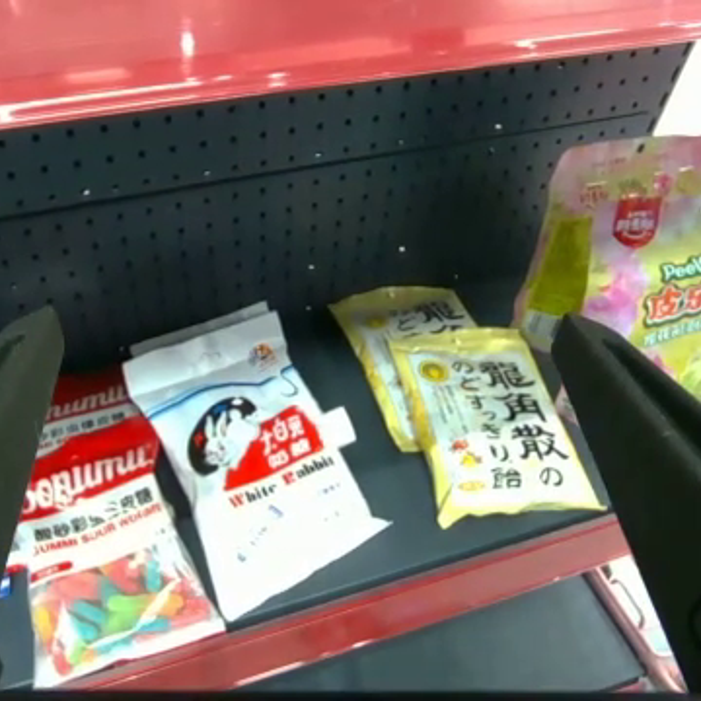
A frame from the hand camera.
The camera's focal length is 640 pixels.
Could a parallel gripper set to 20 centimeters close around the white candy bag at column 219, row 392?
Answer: yes
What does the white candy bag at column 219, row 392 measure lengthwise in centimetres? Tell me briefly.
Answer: Lengthwise, the white candy bag at column 219, row 392 comes in at around 21.1 centimeters.
